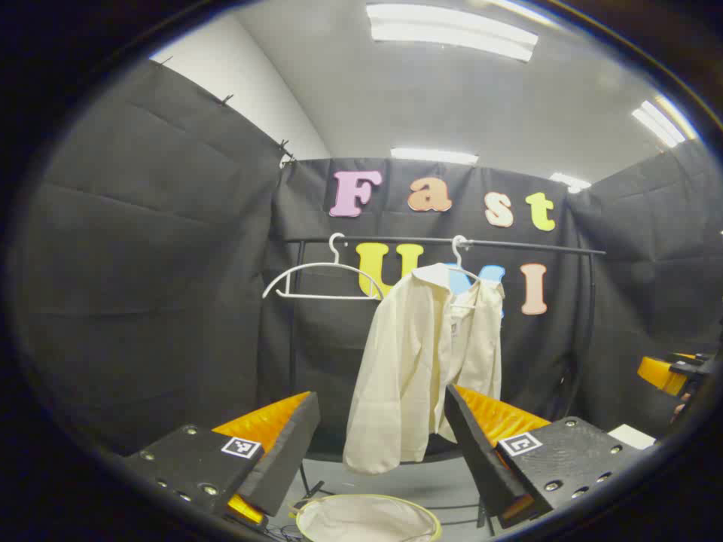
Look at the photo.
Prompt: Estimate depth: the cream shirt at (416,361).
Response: 50.8 cm

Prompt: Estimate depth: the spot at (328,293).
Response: 122.9 cm

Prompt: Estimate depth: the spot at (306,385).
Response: 118.5 cm

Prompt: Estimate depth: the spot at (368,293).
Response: 120.8 cm

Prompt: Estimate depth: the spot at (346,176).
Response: 132.8 cm

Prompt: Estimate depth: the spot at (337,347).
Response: 118.8 cm

